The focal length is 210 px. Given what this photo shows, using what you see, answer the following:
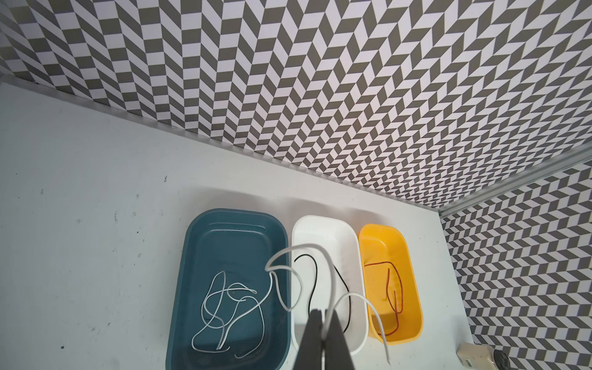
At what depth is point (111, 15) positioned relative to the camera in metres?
0.31

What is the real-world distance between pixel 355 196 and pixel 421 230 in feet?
1.00

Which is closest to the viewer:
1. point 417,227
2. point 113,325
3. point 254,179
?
point 113,325

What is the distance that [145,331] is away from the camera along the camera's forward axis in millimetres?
311

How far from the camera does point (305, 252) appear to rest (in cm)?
47.7

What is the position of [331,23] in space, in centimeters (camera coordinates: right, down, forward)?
(2.2, -26.2, 32.5)

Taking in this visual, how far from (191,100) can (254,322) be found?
423 mm

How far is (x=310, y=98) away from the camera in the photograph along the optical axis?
1.417ft

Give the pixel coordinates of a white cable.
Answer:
(306, 245)

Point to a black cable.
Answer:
(316, 275)

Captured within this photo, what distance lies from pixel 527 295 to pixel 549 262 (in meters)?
0.11

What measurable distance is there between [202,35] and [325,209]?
1.387 ft

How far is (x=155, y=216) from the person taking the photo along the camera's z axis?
15.04 inches

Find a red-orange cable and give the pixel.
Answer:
(387, 284)

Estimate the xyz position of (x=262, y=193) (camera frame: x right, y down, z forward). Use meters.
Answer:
(-0.135, -0.019, 0.510)

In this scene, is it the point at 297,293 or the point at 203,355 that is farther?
the point at 297,293

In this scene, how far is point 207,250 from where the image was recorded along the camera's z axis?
385 millimetres

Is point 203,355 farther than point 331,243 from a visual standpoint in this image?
No

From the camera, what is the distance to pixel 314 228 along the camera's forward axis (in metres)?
0.51

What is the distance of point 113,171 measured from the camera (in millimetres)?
379
